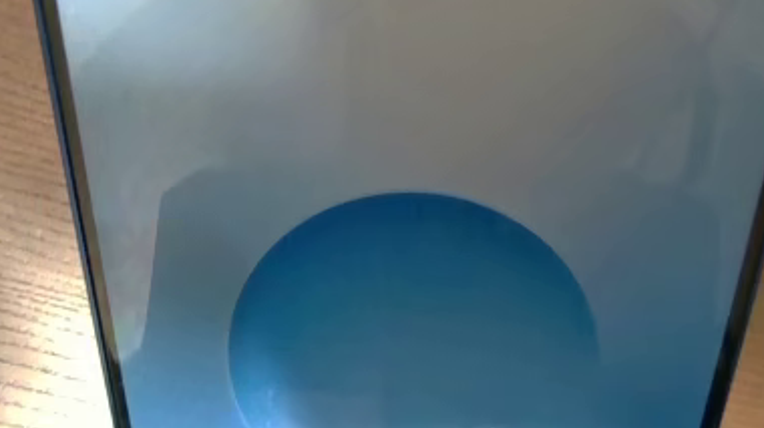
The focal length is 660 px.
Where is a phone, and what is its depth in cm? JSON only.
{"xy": [429, 139], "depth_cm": 7.1}
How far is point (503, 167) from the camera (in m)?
0.072
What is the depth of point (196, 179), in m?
0.073
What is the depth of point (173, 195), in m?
0.074
